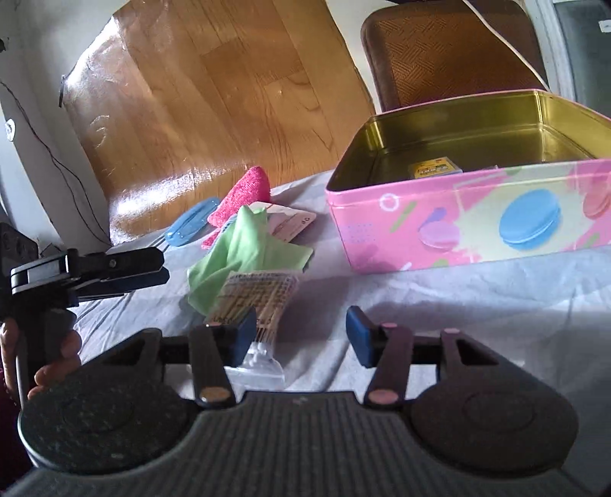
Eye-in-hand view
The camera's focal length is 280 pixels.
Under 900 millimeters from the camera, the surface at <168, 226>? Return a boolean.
True
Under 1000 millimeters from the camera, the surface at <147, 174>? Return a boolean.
True
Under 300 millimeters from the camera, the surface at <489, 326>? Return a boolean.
True
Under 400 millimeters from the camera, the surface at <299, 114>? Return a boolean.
False
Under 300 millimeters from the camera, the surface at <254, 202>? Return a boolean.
False
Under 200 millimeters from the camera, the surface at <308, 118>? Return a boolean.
False
